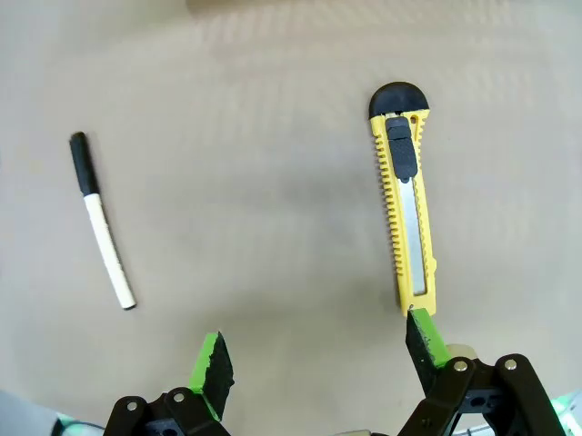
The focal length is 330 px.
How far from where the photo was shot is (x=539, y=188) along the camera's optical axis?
0.182 meters

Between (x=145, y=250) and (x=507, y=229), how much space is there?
24.9cm

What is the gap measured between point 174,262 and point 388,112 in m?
0.168

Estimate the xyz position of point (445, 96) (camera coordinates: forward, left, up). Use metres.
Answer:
(0.183, -0.099, 0.080)

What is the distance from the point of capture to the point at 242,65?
7.66 inches

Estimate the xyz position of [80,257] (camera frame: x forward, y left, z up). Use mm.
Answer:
(221, 165, -28)

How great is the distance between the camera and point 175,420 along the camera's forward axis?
8.1 cm

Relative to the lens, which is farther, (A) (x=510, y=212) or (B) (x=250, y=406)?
(B) (x=250, y=406)

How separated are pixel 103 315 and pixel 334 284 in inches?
7.10

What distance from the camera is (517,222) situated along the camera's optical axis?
18.7cm

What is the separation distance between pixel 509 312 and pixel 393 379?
0.098 m

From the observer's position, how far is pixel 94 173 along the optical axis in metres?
0.212

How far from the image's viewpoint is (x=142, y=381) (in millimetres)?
228

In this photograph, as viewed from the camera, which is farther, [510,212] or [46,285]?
[46,285]

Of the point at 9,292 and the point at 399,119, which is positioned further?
the point at 9,292

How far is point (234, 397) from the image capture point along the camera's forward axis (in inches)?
8.70

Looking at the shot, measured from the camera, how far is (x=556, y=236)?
184mm

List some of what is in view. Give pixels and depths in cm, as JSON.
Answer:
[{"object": "table", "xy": [264, 82], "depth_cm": 19.4}]
